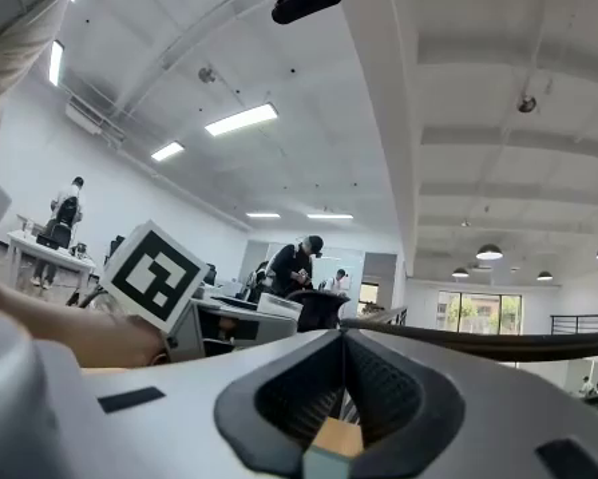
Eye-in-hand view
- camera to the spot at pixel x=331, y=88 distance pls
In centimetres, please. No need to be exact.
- 244 cm
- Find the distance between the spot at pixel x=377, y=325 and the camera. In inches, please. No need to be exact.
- 23 in
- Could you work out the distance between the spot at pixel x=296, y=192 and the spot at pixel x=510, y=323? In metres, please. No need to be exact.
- 8.90 m
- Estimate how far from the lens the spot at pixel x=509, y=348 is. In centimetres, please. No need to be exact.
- 35 cm
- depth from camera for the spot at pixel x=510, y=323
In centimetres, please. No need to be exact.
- 457 cm
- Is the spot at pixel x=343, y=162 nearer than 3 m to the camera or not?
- no
